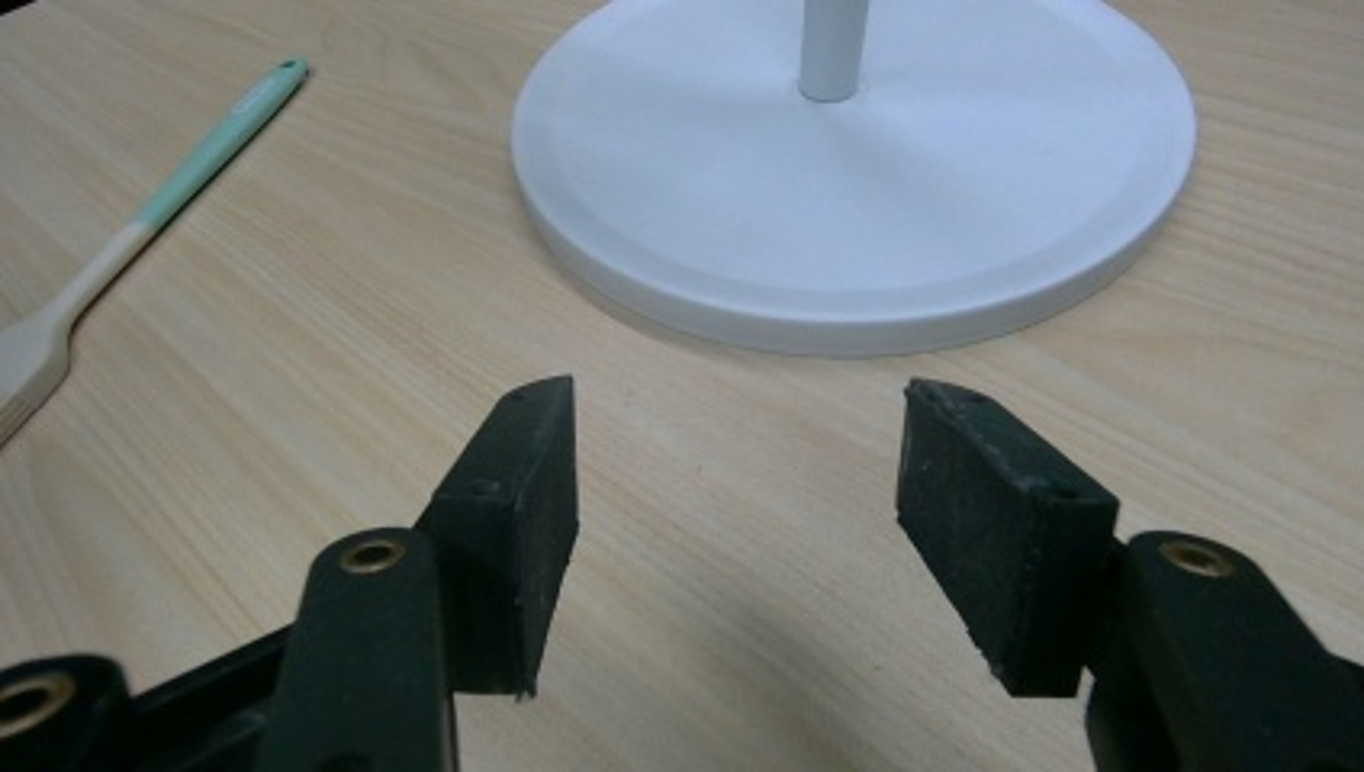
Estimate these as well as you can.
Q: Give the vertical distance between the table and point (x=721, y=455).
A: 0in
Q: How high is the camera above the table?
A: 5in
